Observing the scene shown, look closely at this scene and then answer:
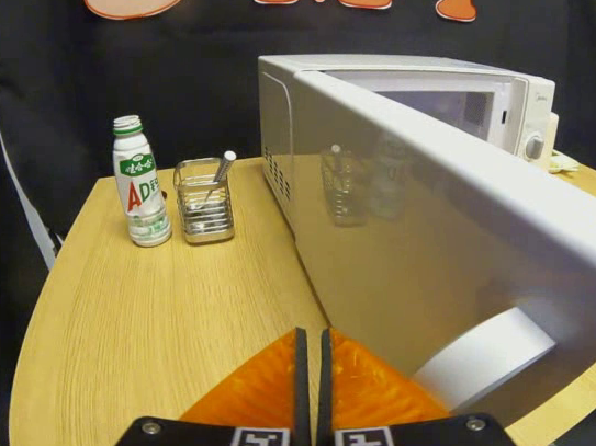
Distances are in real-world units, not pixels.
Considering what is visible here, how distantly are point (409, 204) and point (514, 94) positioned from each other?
15.61 inches

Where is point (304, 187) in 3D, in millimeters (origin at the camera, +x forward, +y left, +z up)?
(376, -7, 42)

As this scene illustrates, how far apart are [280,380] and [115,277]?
389mm

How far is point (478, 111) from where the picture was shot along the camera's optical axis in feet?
1.523

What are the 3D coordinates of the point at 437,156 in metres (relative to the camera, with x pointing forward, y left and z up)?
(0.148, -0.062, 0.033)

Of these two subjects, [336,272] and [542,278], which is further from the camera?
[336,272]

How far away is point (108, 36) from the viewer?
23.99 inches

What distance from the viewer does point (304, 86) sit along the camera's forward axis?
318mm

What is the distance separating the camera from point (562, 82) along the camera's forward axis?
2.994 feet

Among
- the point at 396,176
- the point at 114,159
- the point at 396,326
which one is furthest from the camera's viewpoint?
the point at 114,159

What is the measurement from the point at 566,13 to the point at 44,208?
1801 mm

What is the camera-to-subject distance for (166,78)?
2.291ft

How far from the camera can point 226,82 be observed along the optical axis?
28.82 inches

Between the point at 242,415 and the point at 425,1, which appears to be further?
the point at 425,1

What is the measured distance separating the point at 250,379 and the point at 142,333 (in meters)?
0.289

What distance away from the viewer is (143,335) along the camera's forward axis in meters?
0.345

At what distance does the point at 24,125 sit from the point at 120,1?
1.354 ft

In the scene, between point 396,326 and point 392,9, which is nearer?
point 396,326

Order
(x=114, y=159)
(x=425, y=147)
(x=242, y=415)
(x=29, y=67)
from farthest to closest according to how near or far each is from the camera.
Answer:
(x=29, y=67) → (x=114, y=159) → (x=425, y=147) → (x=242, y=415)

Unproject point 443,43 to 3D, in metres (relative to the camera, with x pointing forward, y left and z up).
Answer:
(0.791, -0.393, 0.545)

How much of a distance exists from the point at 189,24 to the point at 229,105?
0.236 m

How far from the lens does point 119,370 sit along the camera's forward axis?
29.9 centimetres

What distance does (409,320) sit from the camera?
0.191m
